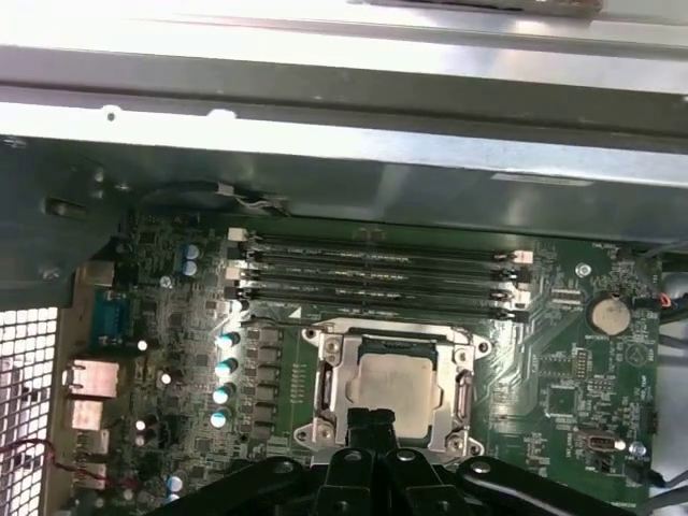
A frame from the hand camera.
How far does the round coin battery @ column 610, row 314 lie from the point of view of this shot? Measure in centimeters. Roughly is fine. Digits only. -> 23
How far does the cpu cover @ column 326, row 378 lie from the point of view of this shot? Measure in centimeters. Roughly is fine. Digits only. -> 23
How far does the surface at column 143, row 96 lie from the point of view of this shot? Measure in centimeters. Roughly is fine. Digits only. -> 9
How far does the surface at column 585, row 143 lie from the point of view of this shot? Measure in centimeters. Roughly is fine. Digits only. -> 9
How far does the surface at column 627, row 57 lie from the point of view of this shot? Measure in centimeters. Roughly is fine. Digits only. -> 26
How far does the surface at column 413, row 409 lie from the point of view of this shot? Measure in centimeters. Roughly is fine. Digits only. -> 22
